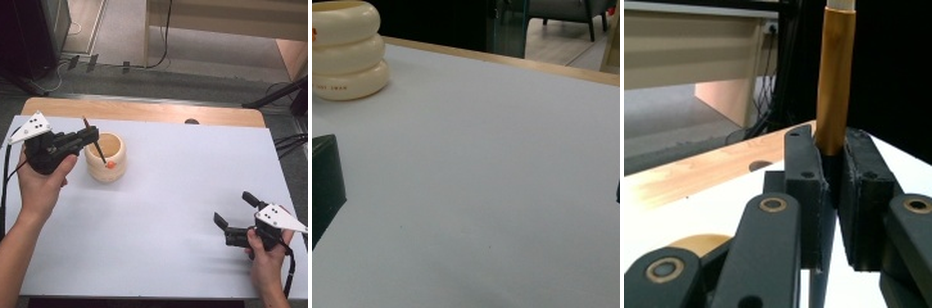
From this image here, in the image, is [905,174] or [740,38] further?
[740,38]

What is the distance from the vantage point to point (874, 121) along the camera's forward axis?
1385 mm

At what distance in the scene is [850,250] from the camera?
86 millimetres

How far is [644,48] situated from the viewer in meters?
1.48

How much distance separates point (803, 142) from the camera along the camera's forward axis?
0.338ft

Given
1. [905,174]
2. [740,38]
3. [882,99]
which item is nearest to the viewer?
[905,174]

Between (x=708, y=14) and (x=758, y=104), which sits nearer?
(x=708, y=14)

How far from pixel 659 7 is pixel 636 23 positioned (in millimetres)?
119

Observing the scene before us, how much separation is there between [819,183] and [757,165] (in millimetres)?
450

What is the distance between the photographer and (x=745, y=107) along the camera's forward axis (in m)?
2.07

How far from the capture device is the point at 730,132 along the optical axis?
2.06 meters

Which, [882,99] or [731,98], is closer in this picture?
[882,99]

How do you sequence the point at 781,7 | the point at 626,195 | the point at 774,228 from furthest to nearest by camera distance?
the point at 781,7 → the point at 626,195 → the point at 774,228

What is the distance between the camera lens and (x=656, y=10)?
1.42m

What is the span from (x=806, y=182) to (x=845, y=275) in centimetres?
29.2

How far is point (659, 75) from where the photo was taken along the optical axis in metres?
1.60

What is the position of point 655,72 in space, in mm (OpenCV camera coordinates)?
(-577, -386, 1579)

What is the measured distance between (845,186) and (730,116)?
2.17m

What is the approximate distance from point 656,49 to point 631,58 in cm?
12.6

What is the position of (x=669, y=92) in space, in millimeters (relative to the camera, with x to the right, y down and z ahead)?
(-780, -445, 2407)

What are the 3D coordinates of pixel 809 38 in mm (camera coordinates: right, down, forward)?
(142, -517, 1473)

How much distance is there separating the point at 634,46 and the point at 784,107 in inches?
28.48

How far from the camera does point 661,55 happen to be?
5.118 ft
